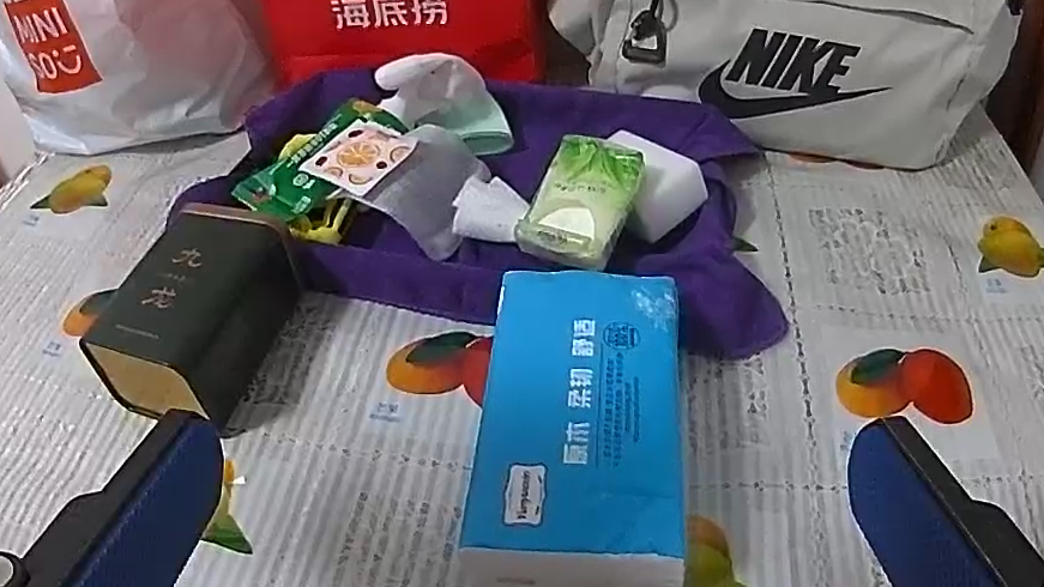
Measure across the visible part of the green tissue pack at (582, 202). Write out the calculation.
Real size: about 5.4 cm
Endpoints: (539, 185), (627, 220)
Size in the image = sqrt((627 - 539)^2 + (220 - 185)^2) = 95 px
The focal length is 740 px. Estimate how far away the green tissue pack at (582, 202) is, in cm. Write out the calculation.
Distance = focal length * real size / size in the image = 740 * 5.4 / 95 = 42.1 cm
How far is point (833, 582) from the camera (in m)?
0.281
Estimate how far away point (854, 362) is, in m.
0.380
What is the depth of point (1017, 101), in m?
0.656
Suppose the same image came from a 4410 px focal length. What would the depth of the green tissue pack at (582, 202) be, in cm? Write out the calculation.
Distance = focal length * real size / size in the image = 4410 * 5.4 / 95 = 250.7 cm
